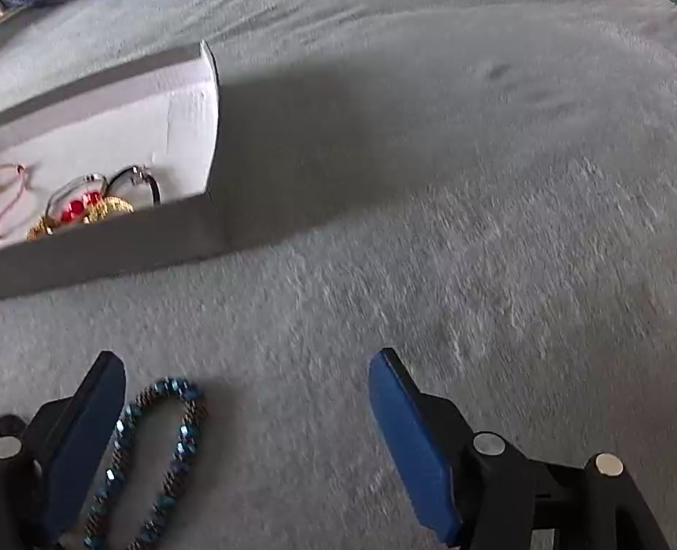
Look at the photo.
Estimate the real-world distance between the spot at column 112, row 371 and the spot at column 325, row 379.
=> 77 mm.
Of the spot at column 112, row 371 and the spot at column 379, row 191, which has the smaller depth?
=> The spot at column 112, row 371.
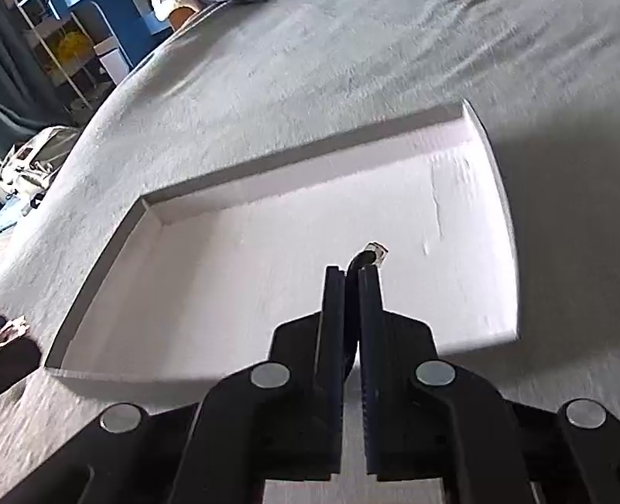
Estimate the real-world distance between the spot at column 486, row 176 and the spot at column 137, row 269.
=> 283 mm.
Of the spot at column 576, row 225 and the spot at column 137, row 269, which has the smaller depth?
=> The spot at column 576, row 225.
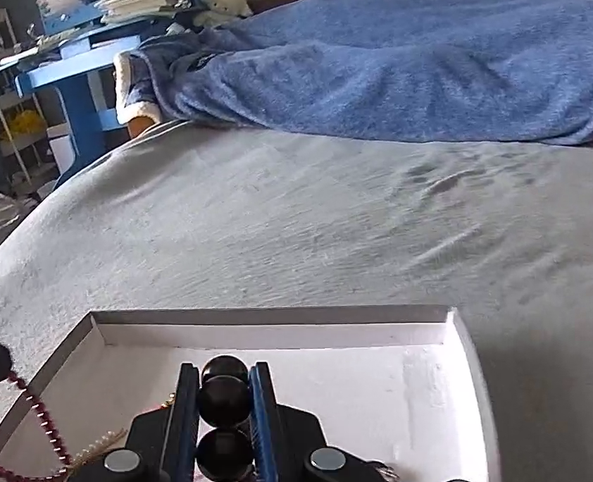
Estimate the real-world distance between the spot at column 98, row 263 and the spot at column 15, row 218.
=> 1201 mm.
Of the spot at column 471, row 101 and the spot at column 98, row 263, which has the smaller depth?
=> The spot at column 98, row 263.
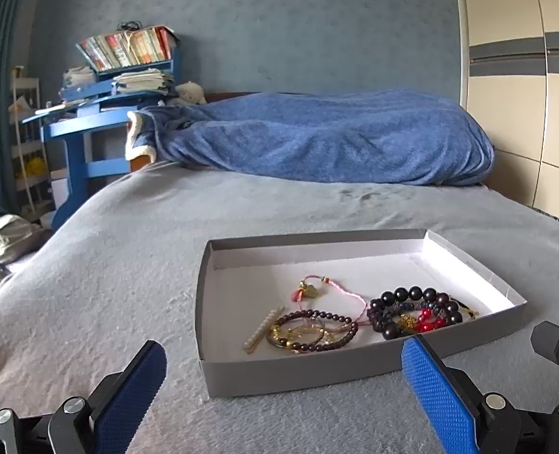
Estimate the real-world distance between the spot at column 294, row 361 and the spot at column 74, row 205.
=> 1867 mm.
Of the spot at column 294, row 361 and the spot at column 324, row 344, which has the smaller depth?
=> The spot at column 294, row 361.
